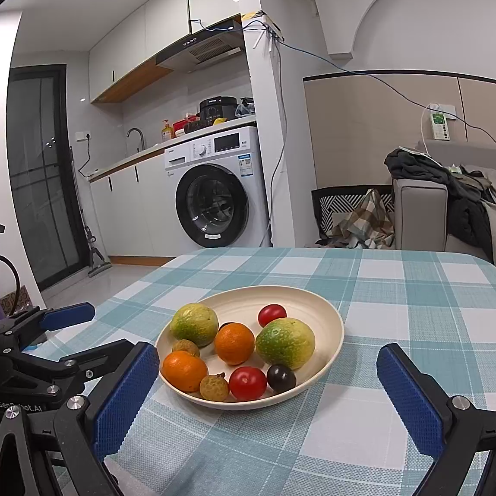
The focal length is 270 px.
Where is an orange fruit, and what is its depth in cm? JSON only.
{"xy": [235, 341], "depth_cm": 23.9}
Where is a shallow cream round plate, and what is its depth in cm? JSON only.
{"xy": [239, 304], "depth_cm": 34.8}
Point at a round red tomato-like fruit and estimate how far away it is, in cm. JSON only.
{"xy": [247, 380], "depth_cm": 19.2}
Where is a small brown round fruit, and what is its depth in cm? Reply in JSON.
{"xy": [213, 386], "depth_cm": 19.7}
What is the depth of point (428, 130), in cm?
120.6
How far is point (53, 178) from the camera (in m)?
1.643
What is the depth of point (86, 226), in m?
1.974
